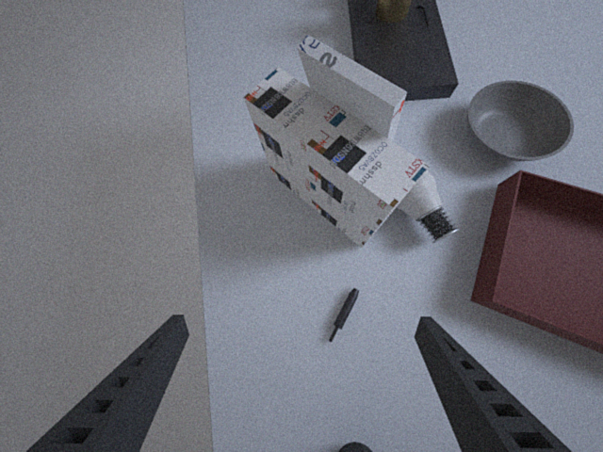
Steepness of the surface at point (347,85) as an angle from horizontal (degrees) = 76°
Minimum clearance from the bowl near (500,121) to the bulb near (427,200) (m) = 0.06 m
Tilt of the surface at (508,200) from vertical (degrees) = 0°
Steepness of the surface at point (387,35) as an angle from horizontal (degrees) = 0°
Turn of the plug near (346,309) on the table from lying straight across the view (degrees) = 60°
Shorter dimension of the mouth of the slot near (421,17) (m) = 0.01 m
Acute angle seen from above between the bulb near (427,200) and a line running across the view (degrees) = 63°
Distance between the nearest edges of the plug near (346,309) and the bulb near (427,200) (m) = 0.08 m
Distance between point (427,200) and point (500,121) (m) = 0.15 m
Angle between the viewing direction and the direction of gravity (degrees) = 18°
